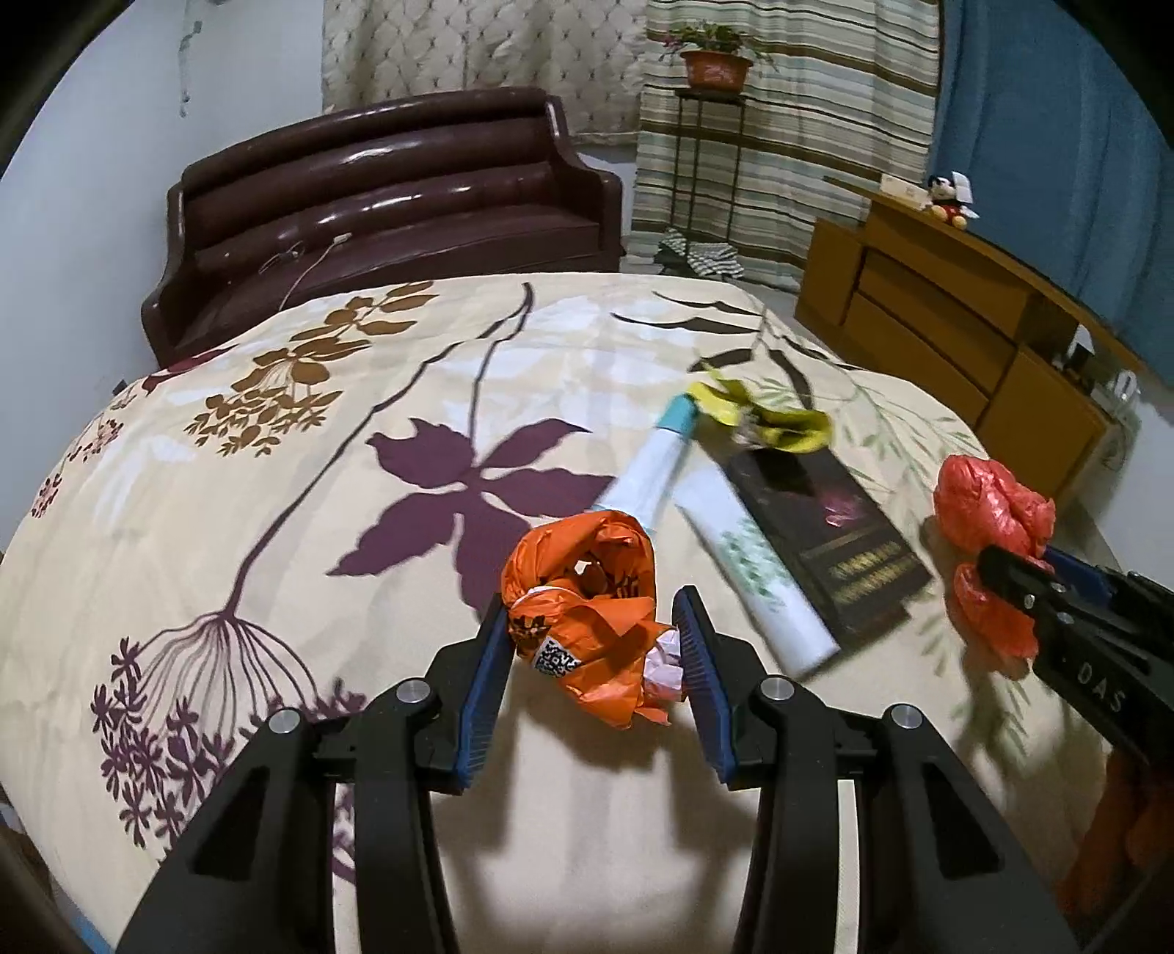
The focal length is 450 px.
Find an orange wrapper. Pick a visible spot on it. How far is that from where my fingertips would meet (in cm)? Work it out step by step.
Where the fingertips would meet: at (593, 610), depth ≈ 13.1 cm
Orange wrapper: at (585, 627), depth ≈ 9.9 cm
Ahead = object depth - fingertip depth = 9.9 - 13.1 = -3.2 cm
Right of the fingertips ≈ -0.2 cm
Down from the fingertips ≈ -0.4 cm
Straight-line distance = √(ahead² + right² + down²) = √((-3.2)² + (-0.2)² + (-0.4)²) = 3.2 cm
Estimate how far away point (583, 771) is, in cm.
11.4
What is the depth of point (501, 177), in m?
1.620
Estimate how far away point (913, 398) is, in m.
0.264
